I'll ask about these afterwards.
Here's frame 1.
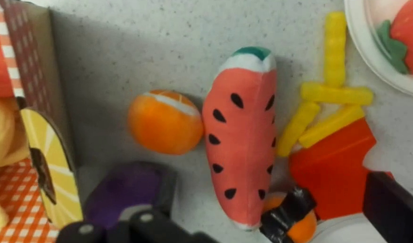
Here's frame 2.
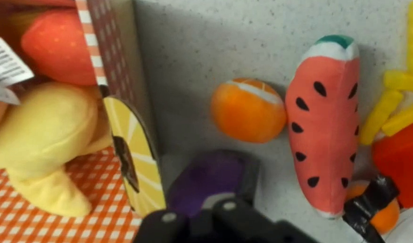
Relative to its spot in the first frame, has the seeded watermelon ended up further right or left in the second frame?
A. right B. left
A
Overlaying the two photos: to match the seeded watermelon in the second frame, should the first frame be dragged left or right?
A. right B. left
A
